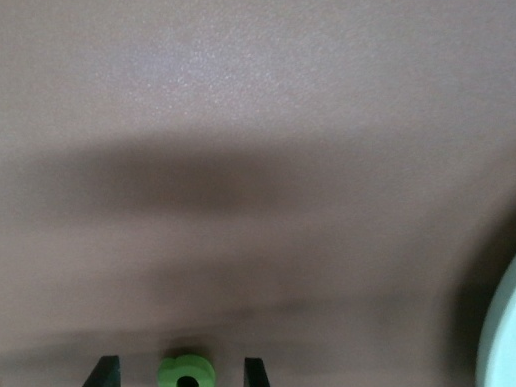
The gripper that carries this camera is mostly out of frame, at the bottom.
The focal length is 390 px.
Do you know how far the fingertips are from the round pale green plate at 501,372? About 126mm straight-line.
